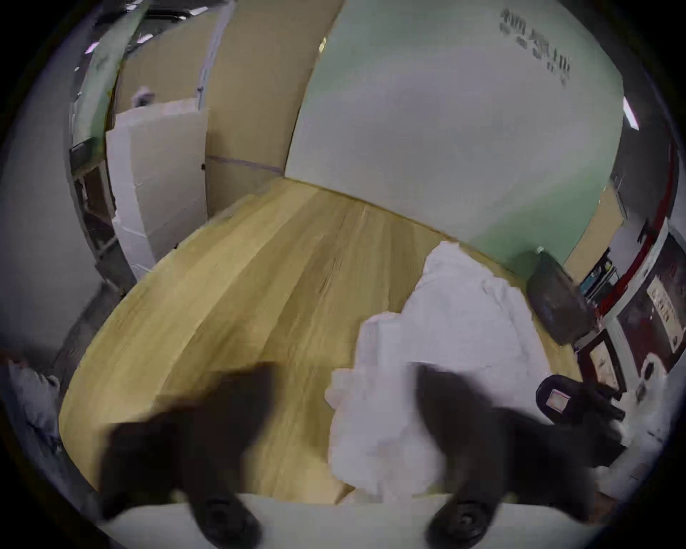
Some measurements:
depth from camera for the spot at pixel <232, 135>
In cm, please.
48.2 centimeters
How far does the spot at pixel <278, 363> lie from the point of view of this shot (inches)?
7.5 inches
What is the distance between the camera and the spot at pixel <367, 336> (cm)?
23.8 centimeters
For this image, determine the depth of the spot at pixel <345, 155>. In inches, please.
19.0 inches
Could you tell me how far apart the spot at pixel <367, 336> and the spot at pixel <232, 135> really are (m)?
0.692 meters
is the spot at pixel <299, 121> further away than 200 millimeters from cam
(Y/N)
Y
